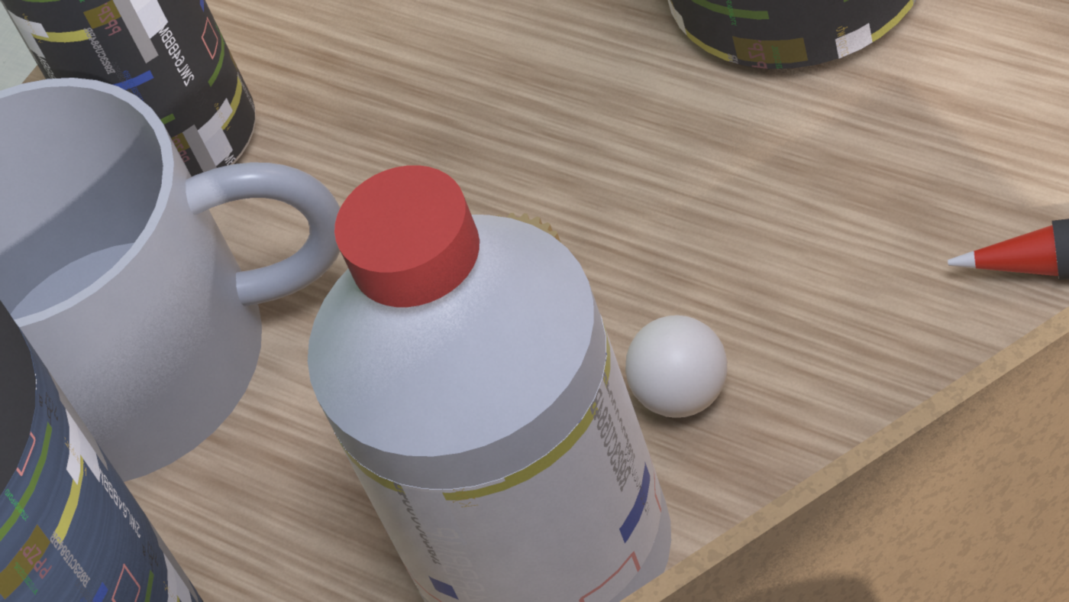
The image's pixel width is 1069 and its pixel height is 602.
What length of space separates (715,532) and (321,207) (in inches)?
5.54

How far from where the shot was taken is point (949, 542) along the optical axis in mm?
537

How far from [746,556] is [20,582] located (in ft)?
0.502

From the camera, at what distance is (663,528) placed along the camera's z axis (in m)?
0.630

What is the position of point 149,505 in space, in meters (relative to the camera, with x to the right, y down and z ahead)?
(-0.109, 0.058, 0.685)

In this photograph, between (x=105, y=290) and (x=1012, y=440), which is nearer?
(x=1012, y=440)

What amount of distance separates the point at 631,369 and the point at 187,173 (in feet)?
0.443

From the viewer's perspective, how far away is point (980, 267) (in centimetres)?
65.9

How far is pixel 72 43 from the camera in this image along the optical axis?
694 millimetres

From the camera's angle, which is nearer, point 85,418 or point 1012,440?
point 1012,440

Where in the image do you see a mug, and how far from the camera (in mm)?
(166, 295), 655 mm

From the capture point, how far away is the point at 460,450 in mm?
549

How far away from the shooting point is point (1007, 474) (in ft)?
1.743

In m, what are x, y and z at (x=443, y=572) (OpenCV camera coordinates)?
(-0.022, 0.067, 0.598)

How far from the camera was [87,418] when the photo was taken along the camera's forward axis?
66.7 cm

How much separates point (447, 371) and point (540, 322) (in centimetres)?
2.5

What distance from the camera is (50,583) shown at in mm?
522

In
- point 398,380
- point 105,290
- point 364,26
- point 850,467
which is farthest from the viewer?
point 364,26

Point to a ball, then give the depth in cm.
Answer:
(676, 366), 64.1 cm
